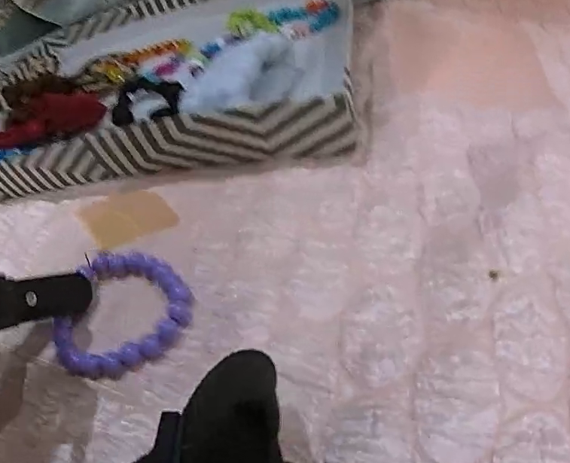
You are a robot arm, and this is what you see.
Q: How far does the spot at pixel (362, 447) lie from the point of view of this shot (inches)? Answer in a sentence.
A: The z-distance from the camera to the spot at pixel (362, 447) is 5.2 in.
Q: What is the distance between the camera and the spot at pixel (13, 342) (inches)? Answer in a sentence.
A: The distance from the camera to the spot at pixel (13, 342) is 7.9 in.
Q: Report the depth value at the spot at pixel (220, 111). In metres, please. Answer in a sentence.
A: In this image, the depth of the spot at pixel (220, 111) is roughly 0.219 m.
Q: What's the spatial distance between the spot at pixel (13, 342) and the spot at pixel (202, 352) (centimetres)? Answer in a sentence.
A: A string stretched from the spot at pixel (13, 342) to the spot at pixel (202, 352) would measure 10.9 cm.
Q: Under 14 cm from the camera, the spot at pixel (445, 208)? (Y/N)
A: N.
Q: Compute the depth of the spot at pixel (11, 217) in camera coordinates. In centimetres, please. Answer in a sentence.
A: Looking through the camera, the spot at pixel (11, 217) is about 27.8 cm away.
